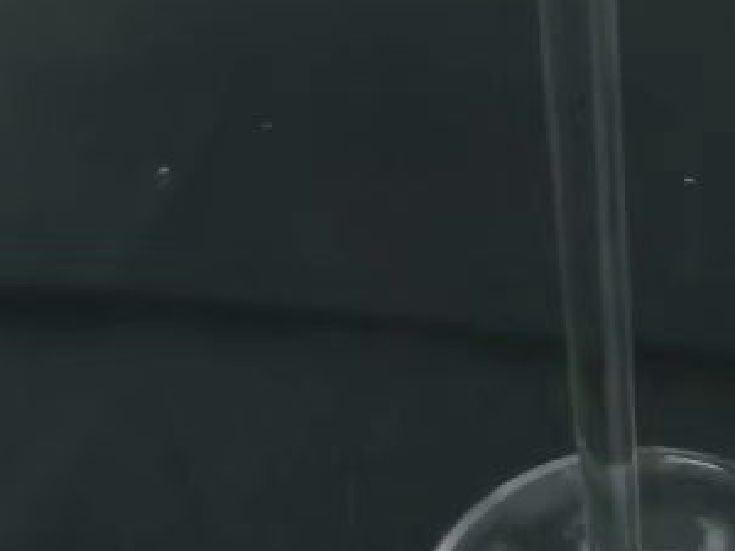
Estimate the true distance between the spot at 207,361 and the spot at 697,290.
It's about 0.140 metres.
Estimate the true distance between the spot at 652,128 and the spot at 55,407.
It's about 0.204 metres.
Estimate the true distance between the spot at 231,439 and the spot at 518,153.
It's about 0.139 metres.
